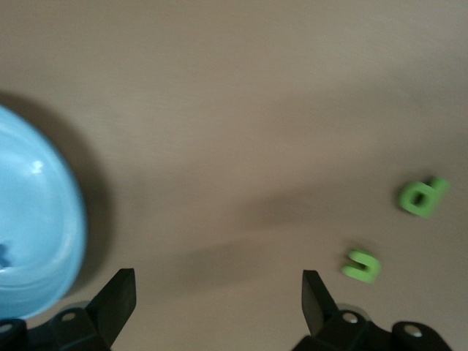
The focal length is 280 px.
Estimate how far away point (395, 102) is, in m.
0.21
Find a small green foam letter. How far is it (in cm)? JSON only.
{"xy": [420, 197], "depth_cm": 22.1}
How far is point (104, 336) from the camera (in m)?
0.12
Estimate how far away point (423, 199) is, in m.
0.22
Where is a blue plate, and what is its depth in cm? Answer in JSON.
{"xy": [42, 213], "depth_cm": 24.3}
